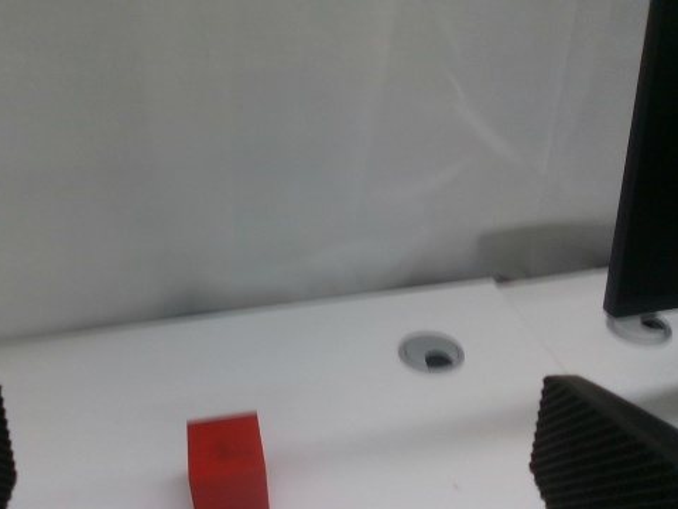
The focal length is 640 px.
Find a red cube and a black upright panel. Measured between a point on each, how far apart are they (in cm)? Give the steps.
Red cube: at (228, 460), depth ≈ 41.8 cm
Black upright panel: at (665, 156), depth ≈ 39.8 cm
Gap across the image ≈ 33.5 cm
Depth gap = 41.8 − 39.8 = 2.0 cm
Distance = √(gap across the image² + depth gap²) = √(33.5² + 2.0²) = 33.6 cm
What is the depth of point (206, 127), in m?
0.56
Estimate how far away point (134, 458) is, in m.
0.49
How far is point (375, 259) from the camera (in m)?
0.67
